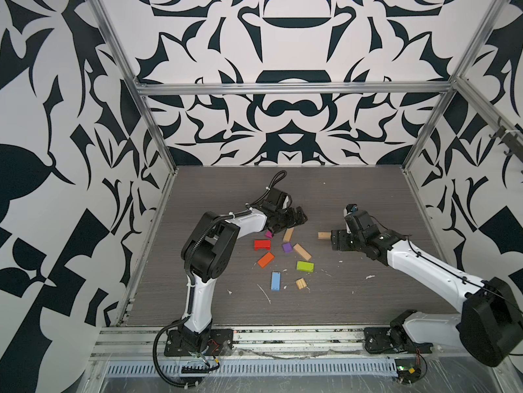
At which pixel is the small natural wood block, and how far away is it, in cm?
(301, 283), 86.0 cm
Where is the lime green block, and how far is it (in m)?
(302, 266), 0.900 m
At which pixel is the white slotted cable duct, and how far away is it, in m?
(356, 367), 0.719 m
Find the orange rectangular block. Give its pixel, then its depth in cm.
(268, 257), 92.2 cm
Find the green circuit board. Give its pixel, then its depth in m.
(409, 371), 0.713 m
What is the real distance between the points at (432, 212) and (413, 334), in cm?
63.3
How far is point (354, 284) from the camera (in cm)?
86.4
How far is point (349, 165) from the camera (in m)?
1.277
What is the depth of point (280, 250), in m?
0.948
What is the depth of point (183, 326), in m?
0.646
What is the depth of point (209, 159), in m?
1.255
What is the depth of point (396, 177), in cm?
123.6
